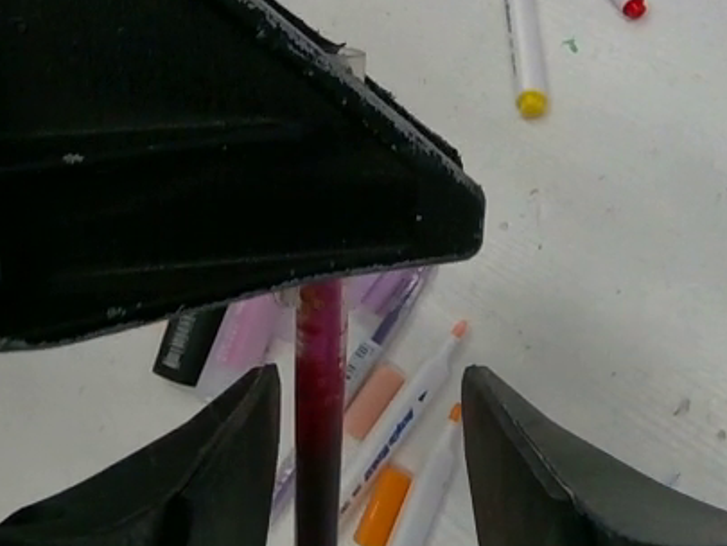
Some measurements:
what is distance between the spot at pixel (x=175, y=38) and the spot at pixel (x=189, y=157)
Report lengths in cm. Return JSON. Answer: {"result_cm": 1.6}
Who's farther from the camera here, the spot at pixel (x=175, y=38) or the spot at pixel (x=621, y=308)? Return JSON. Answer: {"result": "spot at pixel (x=621, y=308)"}
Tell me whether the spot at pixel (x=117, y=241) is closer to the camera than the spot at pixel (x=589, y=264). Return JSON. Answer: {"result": true}
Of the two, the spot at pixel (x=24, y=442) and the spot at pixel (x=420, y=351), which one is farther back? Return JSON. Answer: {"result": "spot at pixel (x=24, y=442)"}
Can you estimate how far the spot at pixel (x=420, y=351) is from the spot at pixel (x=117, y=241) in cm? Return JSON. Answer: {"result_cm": 20.1}
